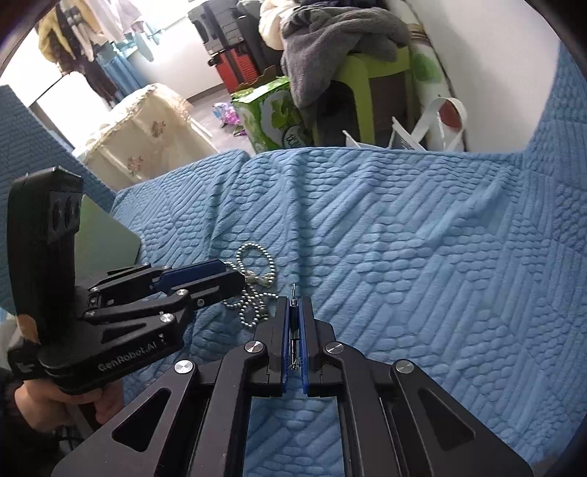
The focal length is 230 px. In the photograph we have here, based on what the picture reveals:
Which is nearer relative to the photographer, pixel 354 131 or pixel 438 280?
pixel 438 280

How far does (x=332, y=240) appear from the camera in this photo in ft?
0.592

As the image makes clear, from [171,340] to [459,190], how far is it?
0.253 meters

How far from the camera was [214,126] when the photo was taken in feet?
4.075

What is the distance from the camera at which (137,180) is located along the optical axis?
0.465 meters

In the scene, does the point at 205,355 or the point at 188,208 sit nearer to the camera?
the point at 205,355

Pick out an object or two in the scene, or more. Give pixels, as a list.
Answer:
- chain [253,290]

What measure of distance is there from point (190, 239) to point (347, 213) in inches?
6.44

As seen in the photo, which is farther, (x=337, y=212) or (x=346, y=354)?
(x=337, y=212)

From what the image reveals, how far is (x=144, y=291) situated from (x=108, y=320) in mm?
57

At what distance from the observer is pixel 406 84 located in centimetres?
43.2

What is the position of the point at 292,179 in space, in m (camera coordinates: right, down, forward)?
(0.001, -0.064, 0.213)

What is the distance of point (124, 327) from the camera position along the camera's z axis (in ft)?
0.265

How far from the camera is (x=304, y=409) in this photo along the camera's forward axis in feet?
0.407

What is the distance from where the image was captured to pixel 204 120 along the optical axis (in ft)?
4.480

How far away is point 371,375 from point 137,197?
436mm

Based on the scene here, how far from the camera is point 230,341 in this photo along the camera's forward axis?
16.1cm

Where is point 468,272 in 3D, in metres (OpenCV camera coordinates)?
(0.141, 0.022, 0.138)
